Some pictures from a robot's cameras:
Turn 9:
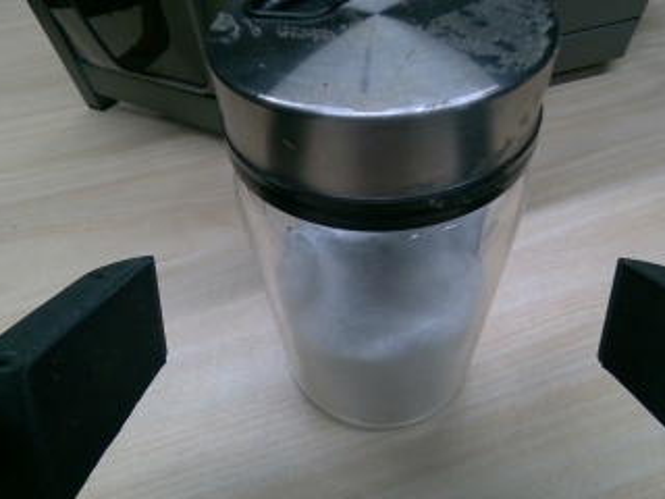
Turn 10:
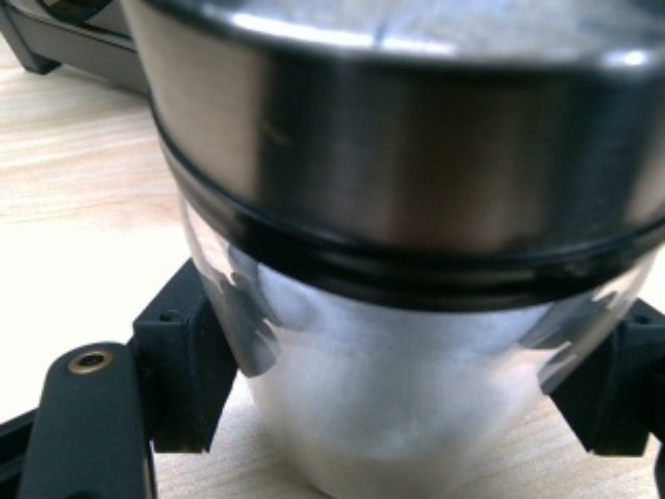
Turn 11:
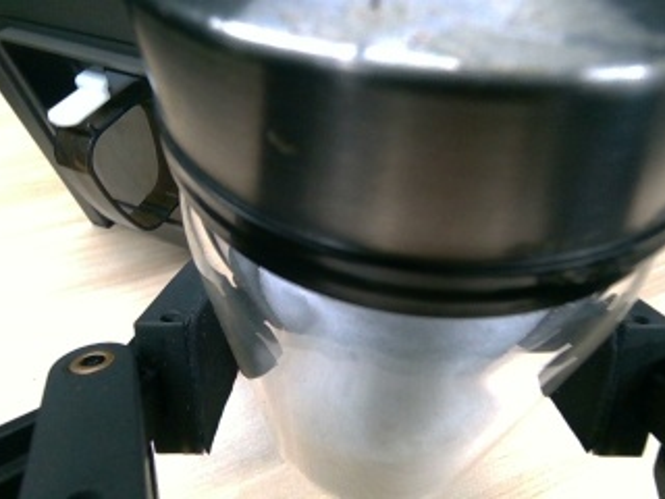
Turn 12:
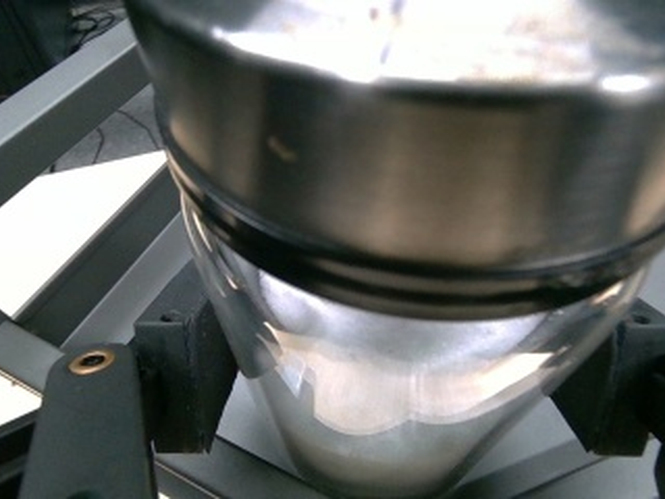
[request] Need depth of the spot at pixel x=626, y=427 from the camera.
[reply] 0.074 m
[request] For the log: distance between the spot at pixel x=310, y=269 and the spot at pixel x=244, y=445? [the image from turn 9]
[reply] 0.077 m
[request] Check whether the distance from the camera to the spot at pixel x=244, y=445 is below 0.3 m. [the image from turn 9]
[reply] yes
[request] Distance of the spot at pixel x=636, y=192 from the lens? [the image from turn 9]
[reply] 0.194 m
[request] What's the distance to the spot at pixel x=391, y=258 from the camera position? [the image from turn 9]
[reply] 0.083 m
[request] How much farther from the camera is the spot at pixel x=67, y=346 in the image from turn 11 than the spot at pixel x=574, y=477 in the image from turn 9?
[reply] 0.091 m
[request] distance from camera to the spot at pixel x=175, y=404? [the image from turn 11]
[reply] 0.074 m
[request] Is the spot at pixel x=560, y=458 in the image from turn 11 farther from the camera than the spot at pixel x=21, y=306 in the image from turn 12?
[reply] yes
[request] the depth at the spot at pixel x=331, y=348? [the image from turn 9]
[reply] 0.107 m
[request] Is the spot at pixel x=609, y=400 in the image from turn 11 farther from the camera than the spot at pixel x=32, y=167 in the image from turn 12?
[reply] no
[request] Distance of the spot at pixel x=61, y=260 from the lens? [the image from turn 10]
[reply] 0.152 m
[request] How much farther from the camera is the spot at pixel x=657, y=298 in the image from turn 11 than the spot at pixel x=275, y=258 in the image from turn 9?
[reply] 0.129 m
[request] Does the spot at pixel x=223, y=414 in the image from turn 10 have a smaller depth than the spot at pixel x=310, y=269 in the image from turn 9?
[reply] no
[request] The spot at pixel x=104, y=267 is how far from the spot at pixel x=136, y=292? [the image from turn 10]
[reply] 0.016 m
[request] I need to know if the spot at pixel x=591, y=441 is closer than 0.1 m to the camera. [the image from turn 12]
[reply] yes
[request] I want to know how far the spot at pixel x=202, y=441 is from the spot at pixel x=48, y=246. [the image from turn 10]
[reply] 0.116 m
